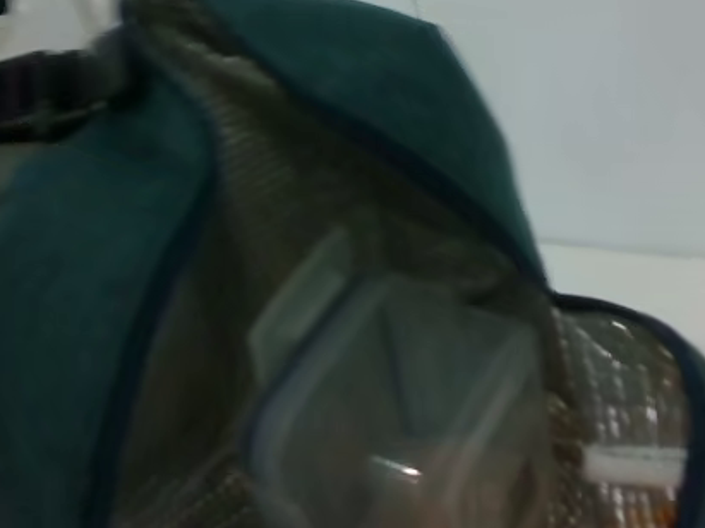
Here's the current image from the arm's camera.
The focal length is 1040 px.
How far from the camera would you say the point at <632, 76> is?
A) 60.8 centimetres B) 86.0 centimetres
A
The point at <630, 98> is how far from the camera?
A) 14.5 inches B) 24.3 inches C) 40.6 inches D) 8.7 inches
B
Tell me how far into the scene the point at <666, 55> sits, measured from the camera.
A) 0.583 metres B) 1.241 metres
A
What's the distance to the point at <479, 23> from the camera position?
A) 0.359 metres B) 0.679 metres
B
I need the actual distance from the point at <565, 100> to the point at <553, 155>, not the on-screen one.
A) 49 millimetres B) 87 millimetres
A
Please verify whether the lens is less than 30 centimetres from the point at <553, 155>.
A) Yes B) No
B
